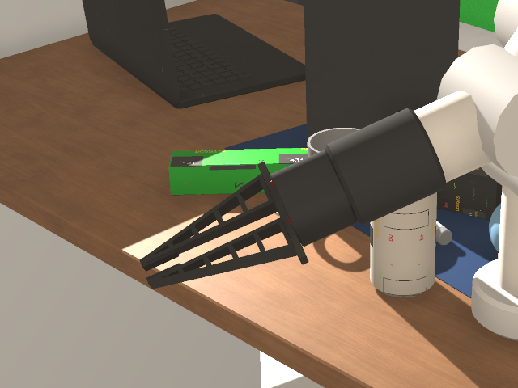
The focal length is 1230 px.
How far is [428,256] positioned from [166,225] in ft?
1.031

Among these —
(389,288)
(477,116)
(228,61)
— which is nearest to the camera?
(477,116)

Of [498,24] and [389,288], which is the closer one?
[498,24]

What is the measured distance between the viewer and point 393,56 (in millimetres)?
1422

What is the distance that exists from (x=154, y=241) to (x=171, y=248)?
1.087 ft

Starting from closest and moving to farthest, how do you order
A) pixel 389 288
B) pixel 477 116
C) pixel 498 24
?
pixel 477 116 → pixel 498 24 → pixel 389 288

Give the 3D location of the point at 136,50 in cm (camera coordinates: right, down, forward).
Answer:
(-17.0, -19.9, 170.3)

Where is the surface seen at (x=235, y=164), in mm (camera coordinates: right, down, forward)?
(-26, -33, 1383)

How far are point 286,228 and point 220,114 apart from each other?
0.672 meters

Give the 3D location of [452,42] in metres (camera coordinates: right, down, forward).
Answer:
(0.221, -0.174, 1.407)

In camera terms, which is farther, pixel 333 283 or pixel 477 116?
pixel 333 283

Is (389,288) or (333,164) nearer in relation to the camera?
(333,164)

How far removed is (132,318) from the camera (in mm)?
2201

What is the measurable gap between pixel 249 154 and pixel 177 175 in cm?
8.6

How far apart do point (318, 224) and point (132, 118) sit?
0.707 m

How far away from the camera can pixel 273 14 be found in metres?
1.993

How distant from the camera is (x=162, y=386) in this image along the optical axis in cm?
230.9

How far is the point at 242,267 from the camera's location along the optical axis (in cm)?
97.2

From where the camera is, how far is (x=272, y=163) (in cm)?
138.1

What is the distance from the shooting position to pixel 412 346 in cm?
110.6

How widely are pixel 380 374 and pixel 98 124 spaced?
2.183 feet

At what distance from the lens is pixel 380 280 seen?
3.871 feet

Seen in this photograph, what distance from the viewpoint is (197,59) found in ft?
5.818
